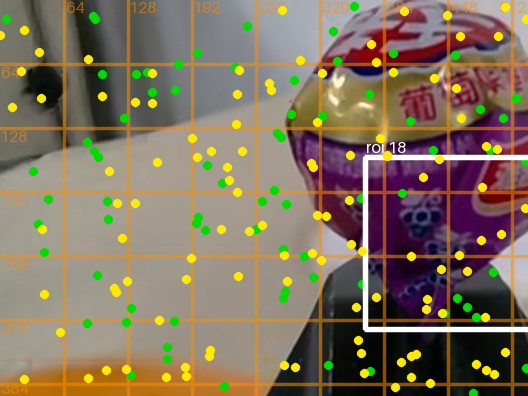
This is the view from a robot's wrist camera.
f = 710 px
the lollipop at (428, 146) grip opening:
30 millimeters
